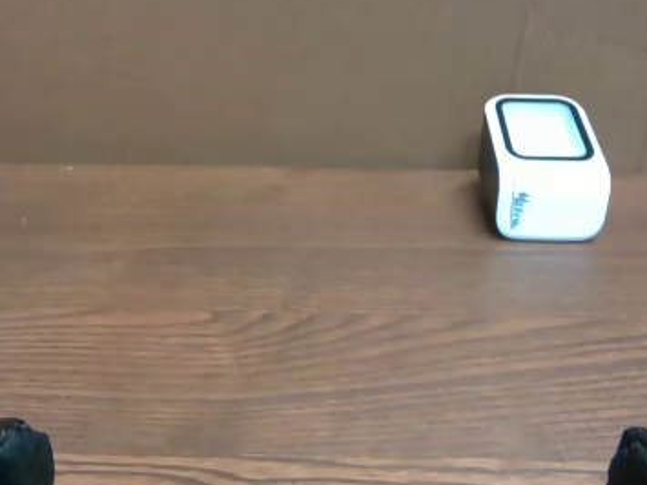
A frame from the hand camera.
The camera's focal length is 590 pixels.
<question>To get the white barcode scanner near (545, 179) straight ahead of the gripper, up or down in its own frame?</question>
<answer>Down.</answer>
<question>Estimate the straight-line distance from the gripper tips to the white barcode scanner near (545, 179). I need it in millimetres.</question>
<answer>425 mm.</answer>
